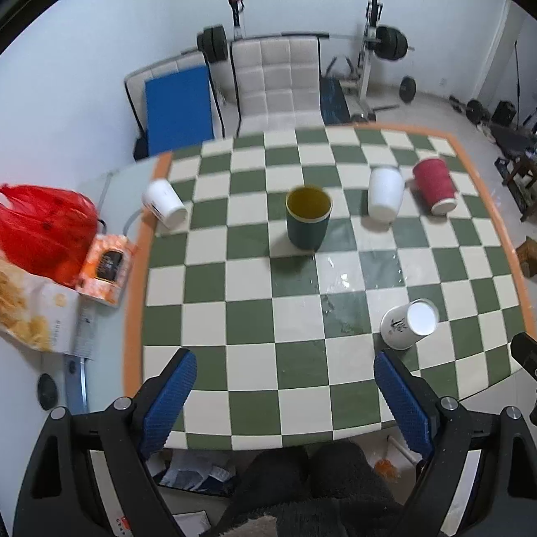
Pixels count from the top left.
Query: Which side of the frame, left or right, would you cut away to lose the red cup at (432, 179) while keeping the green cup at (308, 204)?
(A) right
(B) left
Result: (A) right
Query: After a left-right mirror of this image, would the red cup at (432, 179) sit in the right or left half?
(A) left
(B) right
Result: (A) left
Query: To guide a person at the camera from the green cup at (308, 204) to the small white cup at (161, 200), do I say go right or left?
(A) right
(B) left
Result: (B) left
